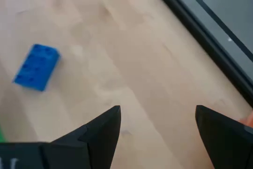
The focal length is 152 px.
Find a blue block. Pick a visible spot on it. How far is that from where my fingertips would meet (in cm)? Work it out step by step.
Where the fingertips would meet: pixel (157, 111), depth ≈ 10.9 cm
Blue block: pixel (37, 66), depth ≈ 20.2 cm
Ahead = object depth - fingertip depth = 20.2 - 10.9 = 9.3 cm
Right of the fingertips ≈ -15.3 cm
Down from the fingertips ≈ -4.5 cm
Straight-line distance = √(ahead² + right² + down²) = √(9.3² + (-15.3)² + (-4.5)²) = 18.5 cm
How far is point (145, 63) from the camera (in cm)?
25.0
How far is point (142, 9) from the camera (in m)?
0.288
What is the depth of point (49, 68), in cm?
21.2
